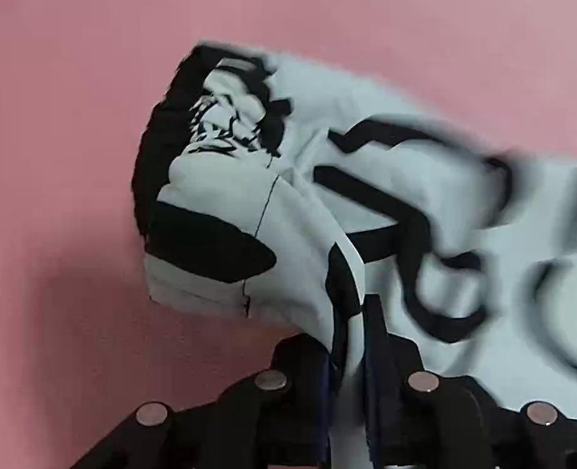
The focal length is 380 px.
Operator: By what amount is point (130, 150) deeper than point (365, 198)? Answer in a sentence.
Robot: The distance from the camera to point (130, 150) minus the distance to point (365, 198) comes out to 2.2 cm.
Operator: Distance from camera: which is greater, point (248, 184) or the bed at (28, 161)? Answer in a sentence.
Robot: Of point (248, 184) and the bed at (28, 161), the more distant from the viewpoint is the bed at (28, 161).
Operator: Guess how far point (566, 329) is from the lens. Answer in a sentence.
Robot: Point (566, 329) sits 12.6 cm from the camera.
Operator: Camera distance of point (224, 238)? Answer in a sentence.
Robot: Measured from the camera, point (224, 238) is 9.7 cm away.
